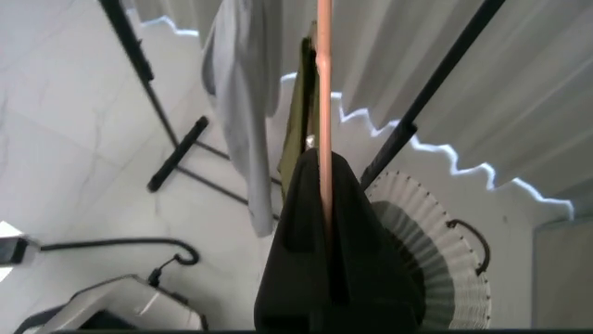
<question>Estimate depth: the surface at (357, 150). In m, please. Return JSON.</question>
<answer>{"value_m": 1.42}</answer>
<question>Say the depth of the surface at (97, 52). In m, please. Return JSON.</question>
<answer>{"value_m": 1.53}</answer>
<question>depth of the surface at (84, 134)
In m, please. Return JSON.</question>
<answer>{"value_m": 1.33}</answer>
<question>Out of the surface at (407, 186) and the surface at (380, 97), which one is the farther away? Return JSON.</question>
<answer>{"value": "surface at (380, 97)"}</answer>
<question>Camera distance of the surface at (57, 82)? In m, please. Return JSON.</question>
<answer>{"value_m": 1.43}</answer>
<question>How far is the surface at (551, 189) from me, looking through this camera? In m, please. Return JSON.</question>
<answer>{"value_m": 1.32}</answer>
